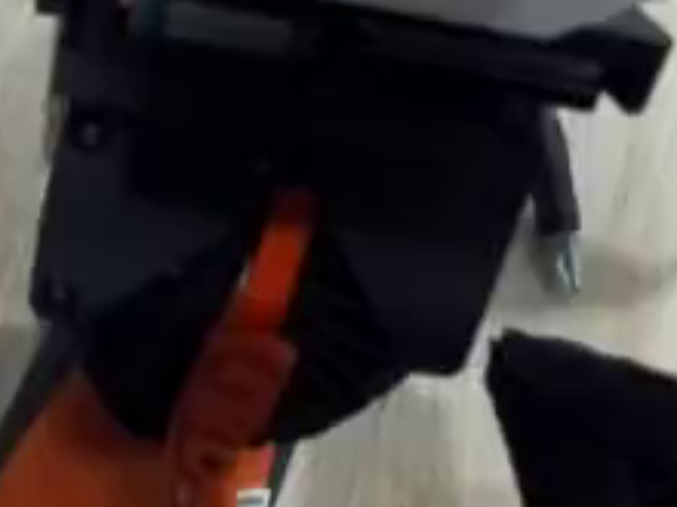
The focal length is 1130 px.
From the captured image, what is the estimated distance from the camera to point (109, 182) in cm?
19.8

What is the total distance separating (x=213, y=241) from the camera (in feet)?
0.679

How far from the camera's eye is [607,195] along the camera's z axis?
0.358m

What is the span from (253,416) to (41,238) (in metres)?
0.056

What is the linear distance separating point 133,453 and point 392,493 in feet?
0.379

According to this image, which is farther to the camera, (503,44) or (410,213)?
(410,213)

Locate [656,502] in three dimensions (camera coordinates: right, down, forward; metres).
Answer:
(0.039, 0.031, 0.143)

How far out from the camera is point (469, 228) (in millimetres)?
213

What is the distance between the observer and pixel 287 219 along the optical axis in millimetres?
208

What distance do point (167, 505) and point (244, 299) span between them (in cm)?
5.2

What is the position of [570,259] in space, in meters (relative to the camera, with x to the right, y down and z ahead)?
(0.069, 0.002, 0.350)

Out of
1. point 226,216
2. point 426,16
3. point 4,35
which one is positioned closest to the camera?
point 426,16

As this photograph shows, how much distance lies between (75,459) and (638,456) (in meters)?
0.148

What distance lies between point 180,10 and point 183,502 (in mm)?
107

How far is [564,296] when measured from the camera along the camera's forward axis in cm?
35.5

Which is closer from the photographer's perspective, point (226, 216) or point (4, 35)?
point (226, 216)

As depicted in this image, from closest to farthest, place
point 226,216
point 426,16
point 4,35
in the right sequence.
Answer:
point 426,16, point 226,216, point 4,35

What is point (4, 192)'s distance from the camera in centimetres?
30.8

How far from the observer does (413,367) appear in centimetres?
22.8

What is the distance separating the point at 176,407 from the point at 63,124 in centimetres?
6.9

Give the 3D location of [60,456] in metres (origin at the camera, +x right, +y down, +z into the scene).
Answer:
(-0.066, 0.048, 0.259)

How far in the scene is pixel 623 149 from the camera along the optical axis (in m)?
0.360
